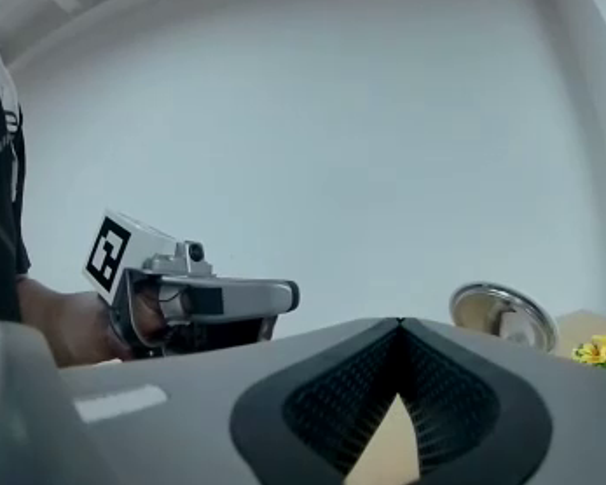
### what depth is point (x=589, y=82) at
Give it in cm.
59.5 centimetres.

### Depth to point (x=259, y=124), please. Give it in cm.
100.4 centimetres.

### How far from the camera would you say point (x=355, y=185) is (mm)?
905 millimetres.

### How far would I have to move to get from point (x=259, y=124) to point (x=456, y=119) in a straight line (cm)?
77.9 centimetres.

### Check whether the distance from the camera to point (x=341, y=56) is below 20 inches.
No.

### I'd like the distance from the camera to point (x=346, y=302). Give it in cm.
91.2 centimetres.

